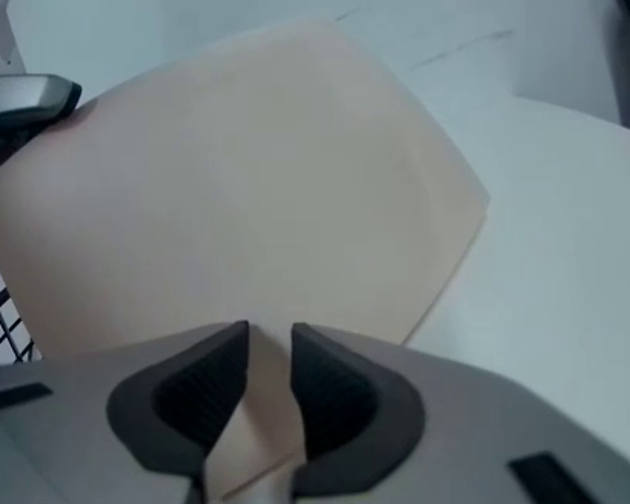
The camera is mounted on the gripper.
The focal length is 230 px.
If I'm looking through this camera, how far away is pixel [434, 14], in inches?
Maybe 12.0 in.
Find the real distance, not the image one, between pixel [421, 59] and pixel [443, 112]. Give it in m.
Estimated: 0.126 m.
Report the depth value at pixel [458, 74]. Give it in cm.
I'd estimate 37.8 cm.
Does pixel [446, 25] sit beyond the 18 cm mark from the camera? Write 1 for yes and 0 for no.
1
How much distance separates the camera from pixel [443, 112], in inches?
Roughly 17.1 in from the viewpoint.
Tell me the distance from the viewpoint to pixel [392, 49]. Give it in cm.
Roughly 36.3 cm.
